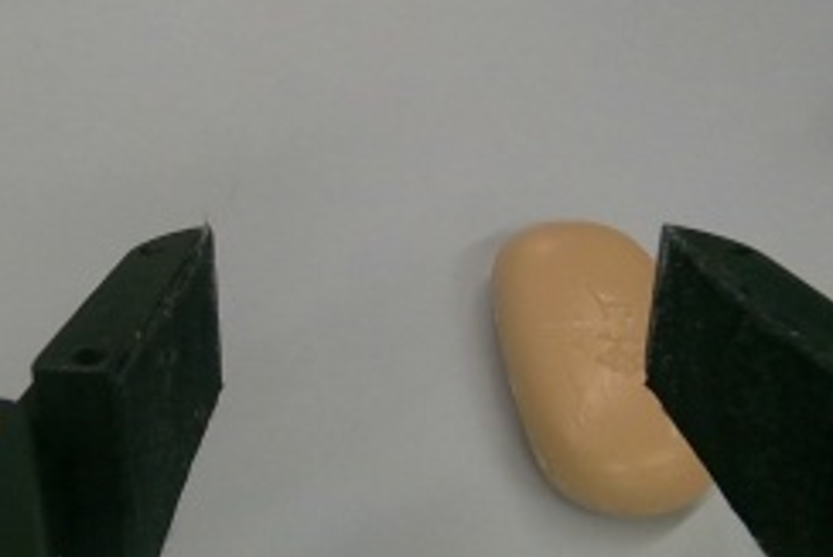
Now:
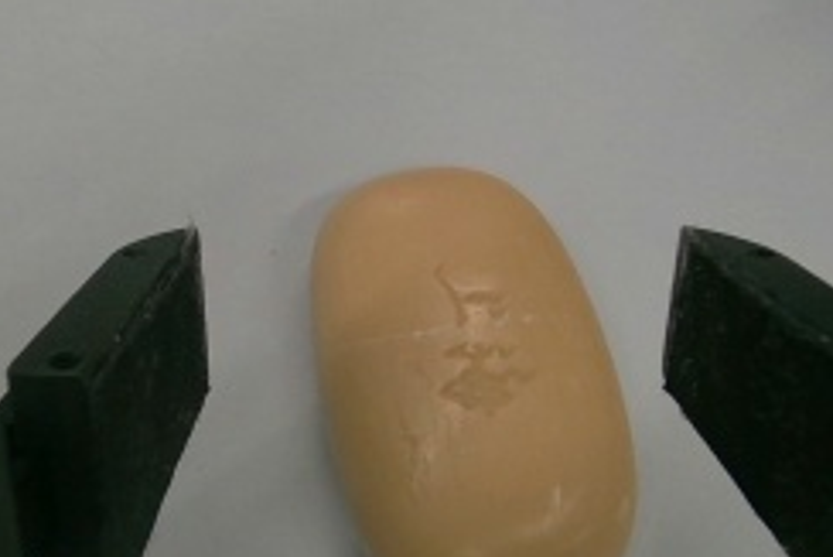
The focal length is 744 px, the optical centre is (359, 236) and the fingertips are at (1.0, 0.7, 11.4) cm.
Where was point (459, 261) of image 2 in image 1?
[601, 280]
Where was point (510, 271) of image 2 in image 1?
[635, 289]
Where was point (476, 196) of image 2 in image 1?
[606, 239]
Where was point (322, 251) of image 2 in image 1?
[501, 270]
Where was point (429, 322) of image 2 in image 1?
[584, 316]
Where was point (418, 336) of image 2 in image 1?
[578, 325]
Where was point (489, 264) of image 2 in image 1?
[621, 284]
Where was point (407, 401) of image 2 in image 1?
[573, 364]
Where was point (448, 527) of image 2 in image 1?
[602, 447]
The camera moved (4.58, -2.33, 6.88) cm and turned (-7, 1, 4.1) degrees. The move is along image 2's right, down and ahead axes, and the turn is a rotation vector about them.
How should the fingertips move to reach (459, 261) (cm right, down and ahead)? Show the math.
Same point in image 1: (601, 280)
Lens distortion: small
Without the rotation = (601, 280) rotated by (7, -1, -4.1) degrees = (586, 172)
Shift in x = 586 - 459 = 127 px
Pixels from centre = 586 - 359 = 227 px
Depth = (focal length * move right - pixels from centre * move ahead) / shift = (744 * 4.58 - 227 * 6.88) / 127 = (3407.52 - 1561.76) / 127 = 1845.76 / 127 = 14.5 cm
Right of the camera = (x - centre x) * depth / focal length = (459 - 359) * 14.5 / 744 = 1.9 cm
Down from the camera = (y - centre y) * depth / focal length = (261 - 236) * 14.5 / 744 = 0.5 cm
Offset = (right, down, depth) - fingertips = (1.9, 0.5, 14.5) - (1.0, 0.7, 11.4) = (0.9, -0.2, 3.1) cm
Would closing now pinch that exact spot? no
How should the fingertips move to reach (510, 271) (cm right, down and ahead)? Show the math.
Same point in image 1: (635, 289)
Lens distortion: small
Without the rotation = (635, 289) rotated by (7, -1, -4.1) degrees = (620, 179)
Shift in x = 620 - 510 = 110 px
Pixels from centre = 620 - 359 = 261 px
Depth = (focal length * move right - pixels from centre * move ahead) / shift = (744 * 4.58 - 261 * 6.88) / 110 = (3407.52 - 1795.68) / 110 = 1611.84 / 110 = 14.7 cm
Right of the camera = (x - centre x) * depth / focal length = (510 - 359) * 14.7 / 744 = 3.0 cm
Down from the camera = (y - centre y) * depth / focal length = (271 - 236) * 14.7 / 744 = 0.7 cm
Offset = (right, down, depth) - fingertips = (3.0, 0.7, 14.7) - (1.0, 0.7, 11.4) = (2.0, 0.0, 3.3) cm
Would closing now pinch that exact spot? no
